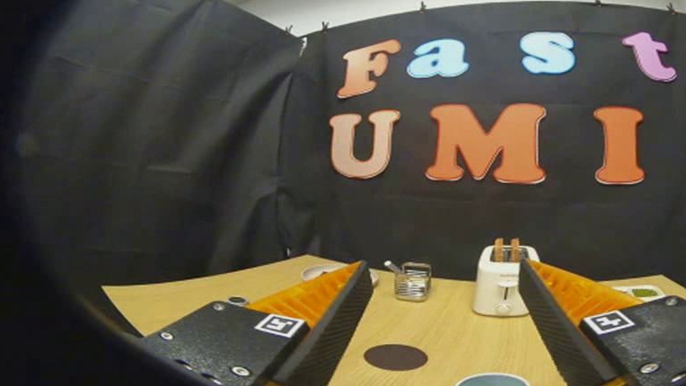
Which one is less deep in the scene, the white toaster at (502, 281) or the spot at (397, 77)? the white toaster at (502, 281)
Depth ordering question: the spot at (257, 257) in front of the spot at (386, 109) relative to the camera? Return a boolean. false
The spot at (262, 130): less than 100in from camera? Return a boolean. true
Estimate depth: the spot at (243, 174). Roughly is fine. 51in
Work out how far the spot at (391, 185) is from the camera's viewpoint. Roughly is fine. 41in
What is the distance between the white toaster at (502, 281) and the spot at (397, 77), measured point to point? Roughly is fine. 35in
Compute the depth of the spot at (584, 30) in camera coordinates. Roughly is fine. 23in
